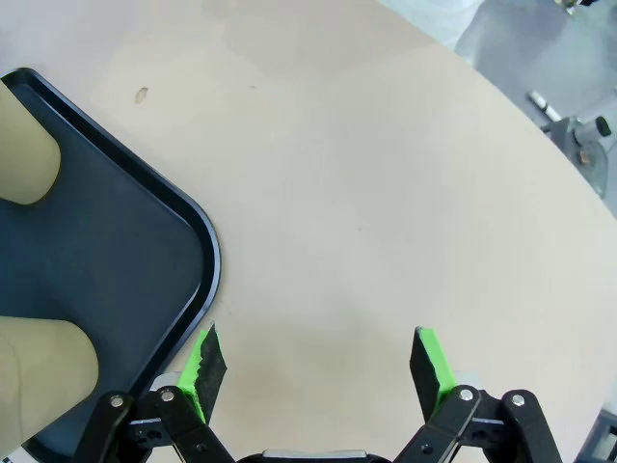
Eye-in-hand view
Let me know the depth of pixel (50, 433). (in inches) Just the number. 7.8
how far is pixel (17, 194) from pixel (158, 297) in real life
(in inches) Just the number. 5.7
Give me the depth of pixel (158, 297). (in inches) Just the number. 9.0
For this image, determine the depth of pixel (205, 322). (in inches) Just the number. 9.3
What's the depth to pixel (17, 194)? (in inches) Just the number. 7.8
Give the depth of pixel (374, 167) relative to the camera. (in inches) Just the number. 10.8
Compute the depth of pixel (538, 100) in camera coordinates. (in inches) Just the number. 53.7
